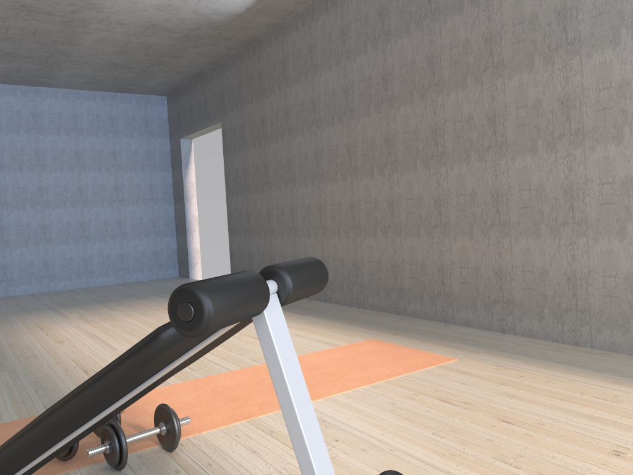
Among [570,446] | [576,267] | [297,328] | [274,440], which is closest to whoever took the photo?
[570,446]

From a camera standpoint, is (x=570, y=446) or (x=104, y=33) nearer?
(x=570, y=446)

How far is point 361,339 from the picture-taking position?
362cm

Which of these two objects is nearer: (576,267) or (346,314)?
(576,267)

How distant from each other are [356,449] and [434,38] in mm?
2965

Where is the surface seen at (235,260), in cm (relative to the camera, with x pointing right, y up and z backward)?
(-100, -29, -677)

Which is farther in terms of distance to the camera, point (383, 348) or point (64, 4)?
point (64, 4)

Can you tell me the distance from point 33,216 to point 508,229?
6.35 meters

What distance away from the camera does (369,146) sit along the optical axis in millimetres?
4522

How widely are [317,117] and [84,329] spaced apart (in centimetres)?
274

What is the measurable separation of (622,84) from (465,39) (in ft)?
3.70

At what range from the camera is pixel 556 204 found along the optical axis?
3.18 metres

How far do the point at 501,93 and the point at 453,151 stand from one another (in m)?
0.52

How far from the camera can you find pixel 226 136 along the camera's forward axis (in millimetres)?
6736

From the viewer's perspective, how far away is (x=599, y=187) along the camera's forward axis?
2964mm

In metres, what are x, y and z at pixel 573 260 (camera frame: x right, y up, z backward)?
(1.46, -0.13, -3.12)

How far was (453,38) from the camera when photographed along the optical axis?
3716 mm

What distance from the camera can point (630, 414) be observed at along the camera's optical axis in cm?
211

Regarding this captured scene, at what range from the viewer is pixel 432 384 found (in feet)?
8.57

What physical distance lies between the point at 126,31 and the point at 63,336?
3.06 metres

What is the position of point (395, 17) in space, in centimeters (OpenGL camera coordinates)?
(60, 167, -417)

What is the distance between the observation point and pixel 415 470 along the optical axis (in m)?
1.76

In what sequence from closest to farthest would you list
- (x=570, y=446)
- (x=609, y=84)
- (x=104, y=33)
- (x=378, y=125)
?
1. (x=570, y=446)
2. (x=609, y=84)
3. (x=378, y=125)
4. (x=104, y=33)
